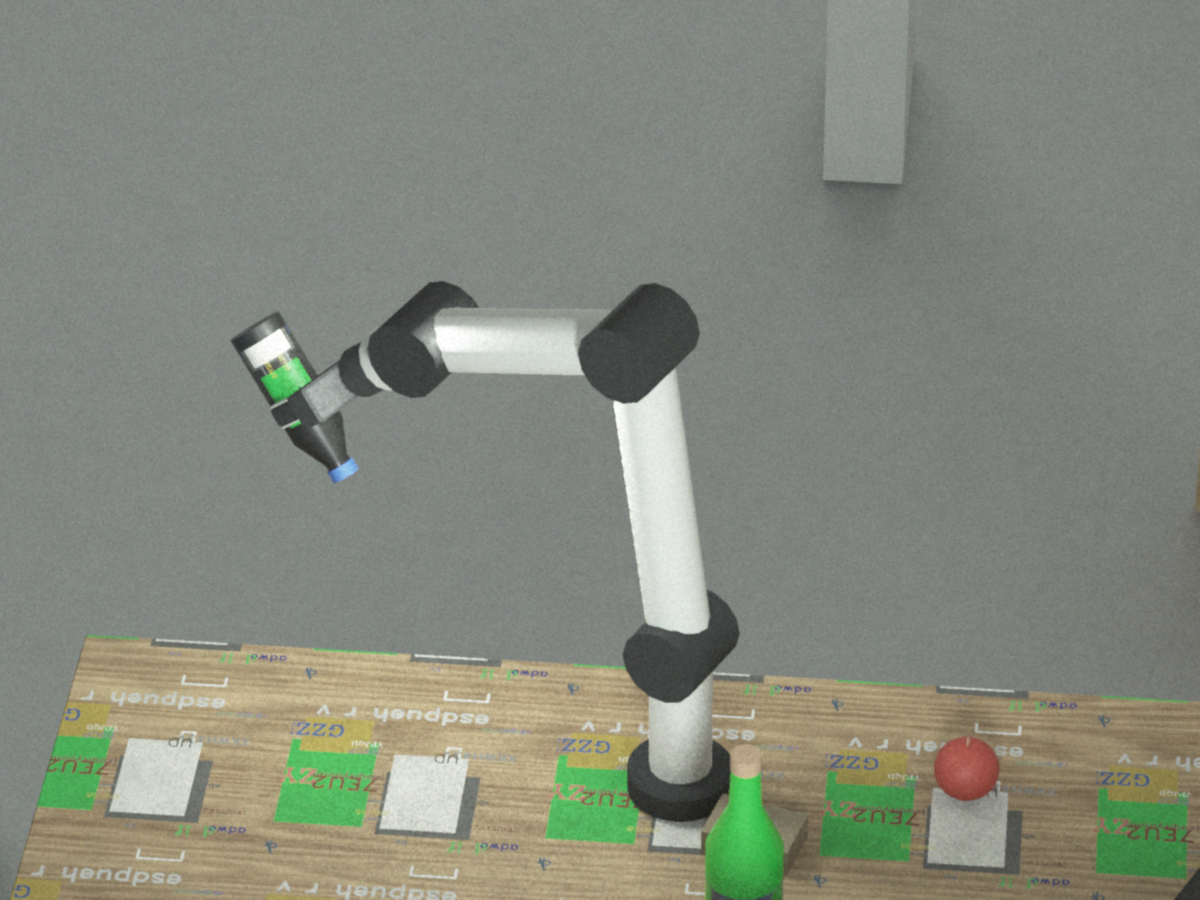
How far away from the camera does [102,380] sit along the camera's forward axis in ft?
22.831

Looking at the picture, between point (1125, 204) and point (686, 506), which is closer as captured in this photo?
point (686, 506)

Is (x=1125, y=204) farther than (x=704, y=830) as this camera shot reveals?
Yes

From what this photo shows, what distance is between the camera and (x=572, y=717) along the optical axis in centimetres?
538.6

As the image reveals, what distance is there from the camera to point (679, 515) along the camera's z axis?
16.599ft

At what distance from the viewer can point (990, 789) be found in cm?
525.6

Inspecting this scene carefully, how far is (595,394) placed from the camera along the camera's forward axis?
6928mm

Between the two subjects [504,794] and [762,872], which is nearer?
[762,872]

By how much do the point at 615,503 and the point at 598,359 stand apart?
5.844 feet

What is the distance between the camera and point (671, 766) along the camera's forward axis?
523.2 centimetres

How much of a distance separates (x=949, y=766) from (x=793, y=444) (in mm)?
1632

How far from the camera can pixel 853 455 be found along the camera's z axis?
268.32 inches

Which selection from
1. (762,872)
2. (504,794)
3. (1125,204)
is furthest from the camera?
(1125,204)

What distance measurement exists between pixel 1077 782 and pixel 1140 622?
4.105ft

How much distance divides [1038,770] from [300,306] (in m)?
2.056

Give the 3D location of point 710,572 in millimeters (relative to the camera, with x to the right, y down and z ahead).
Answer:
(143, 159, 6614)

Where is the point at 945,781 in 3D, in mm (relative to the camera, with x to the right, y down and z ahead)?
(355, 341, 5247)

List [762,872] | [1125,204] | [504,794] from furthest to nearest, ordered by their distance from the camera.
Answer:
1. [1125,204]
2. [504,794]
3. [762,872]

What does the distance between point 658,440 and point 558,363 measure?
0.407 ft

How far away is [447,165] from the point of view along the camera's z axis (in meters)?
7.380

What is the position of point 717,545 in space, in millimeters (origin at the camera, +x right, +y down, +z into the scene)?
(153, 125, 6660)

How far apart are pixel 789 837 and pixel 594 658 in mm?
1312

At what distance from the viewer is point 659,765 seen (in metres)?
5.241
